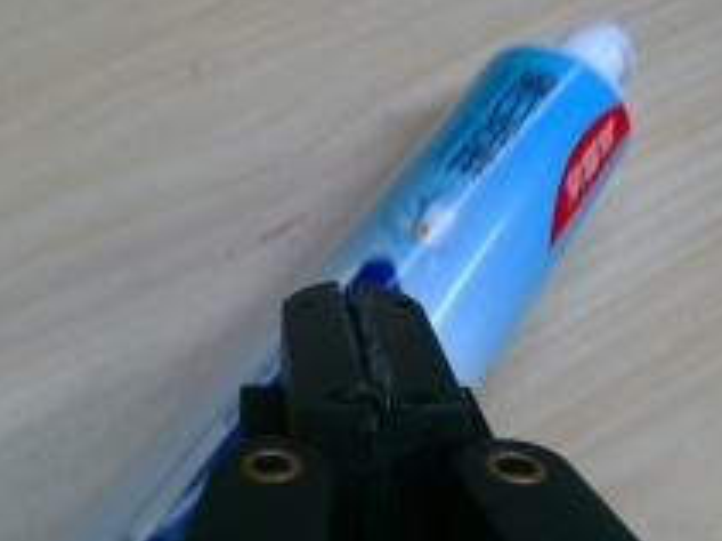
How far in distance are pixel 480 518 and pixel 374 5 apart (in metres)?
0.17

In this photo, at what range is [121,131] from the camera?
7.06 inches

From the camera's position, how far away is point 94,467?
14.2 centimetres

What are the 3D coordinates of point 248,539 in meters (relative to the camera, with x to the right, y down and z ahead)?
(-0.009, 0.022, 0.059)

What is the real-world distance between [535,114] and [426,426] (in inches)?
3.90

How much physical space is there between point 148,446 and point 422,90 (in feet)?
0.38

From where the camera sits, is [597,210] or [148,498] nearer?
[148,498]

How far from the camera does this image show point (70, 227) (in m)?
0.17

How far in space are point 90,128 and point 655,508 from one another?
15.4 cm

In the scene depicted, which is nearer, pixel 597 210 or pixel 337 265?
pixel 337 265

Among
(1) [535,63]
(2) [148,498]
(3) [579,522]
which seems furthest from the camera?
(1) [535,63]

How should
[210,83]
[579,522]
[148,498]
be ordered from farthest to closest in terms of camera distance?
[210,83] → [148,498] → [579,522]

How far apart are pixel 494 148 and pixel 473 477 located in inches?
3.83

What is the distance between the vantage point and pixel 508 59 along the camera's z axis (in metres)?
0.17

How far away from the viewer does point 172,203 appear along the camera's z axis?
17.2 cm

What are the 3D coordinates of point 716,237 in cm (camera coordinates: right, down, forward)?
(8.6, -0.8, 19.2)

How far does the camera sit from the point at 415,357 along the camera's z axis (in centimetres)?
8.7

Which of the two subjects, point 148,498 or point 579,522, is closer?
point 579,522

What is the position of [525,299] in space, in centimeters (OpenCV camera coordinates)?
(3.3, 0.6, 15.7)

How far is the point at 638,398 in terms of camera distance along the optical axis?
16.9cm

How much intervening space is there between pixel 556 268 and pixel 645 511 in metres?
0.06

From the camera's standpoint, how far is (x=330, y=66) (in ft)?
0.65

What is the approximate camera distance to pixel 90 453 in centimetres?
14.3
